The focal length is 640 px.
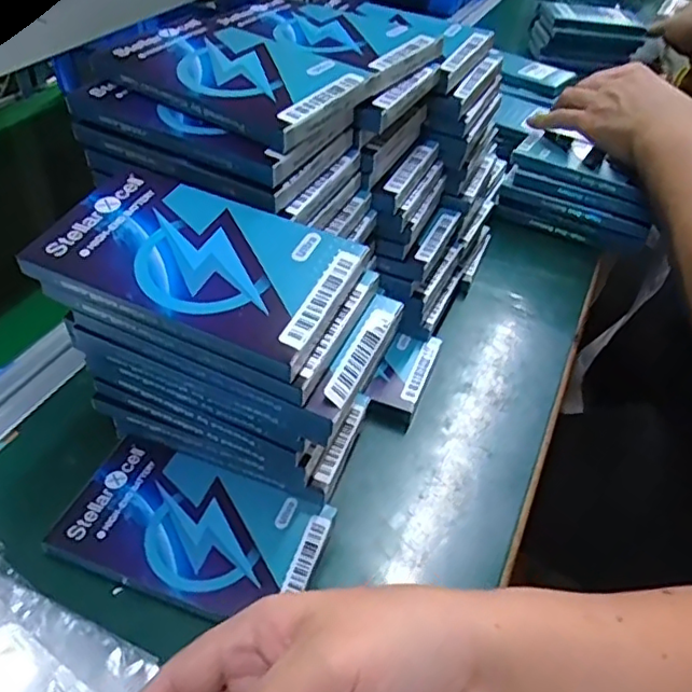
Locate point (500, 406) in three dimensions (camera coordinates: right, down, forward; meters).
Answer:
(0.108, 0.042, 0.448)

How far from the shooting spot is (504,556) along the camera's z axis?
1.177 feet

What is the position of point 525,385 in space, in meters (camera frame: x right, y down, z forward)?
(0.130, 0.028, 0.466)

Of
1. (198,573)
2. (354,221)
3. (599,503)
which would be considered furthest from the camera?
(599,503)

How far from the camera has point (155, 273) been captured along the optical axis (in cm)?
27.3

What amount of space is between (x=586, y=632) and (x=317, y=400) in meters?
0.139

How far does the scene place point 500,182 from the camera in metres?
0.598

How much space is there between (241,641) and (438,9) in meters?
1.174

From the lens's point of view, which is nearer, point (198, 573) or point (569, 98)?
point (198, 573)

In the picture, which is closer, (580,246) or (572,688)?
(572,688)

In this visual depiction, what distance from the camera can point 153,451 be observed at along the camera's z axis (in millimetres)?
375

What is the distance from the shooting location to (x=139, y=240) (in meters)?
0.286

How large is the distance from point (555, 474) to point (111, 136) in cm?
53.0

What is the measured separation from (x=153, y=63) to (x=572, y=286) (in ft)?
1.313

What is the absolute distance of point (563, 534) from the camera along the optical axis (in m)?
0.657

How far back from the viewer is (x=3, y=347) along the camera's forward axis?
1.557 ft

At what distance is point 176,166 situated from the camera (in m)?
0.329

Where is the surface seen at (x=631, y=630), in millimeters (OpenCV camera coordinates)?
(114, 114, 259)

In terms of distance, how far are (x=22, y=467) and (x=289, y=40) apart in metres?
0.296

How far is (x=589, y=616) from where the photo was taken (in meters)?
0.261

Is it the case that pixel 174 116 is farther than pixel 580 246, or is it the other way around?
pixel 580 246

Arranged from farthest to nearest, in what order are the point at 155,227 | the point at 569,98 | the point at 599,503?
the point at 599,503, the point at 569,98, the point at 155,227

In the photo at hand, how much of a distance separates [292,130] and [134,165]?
101 mm
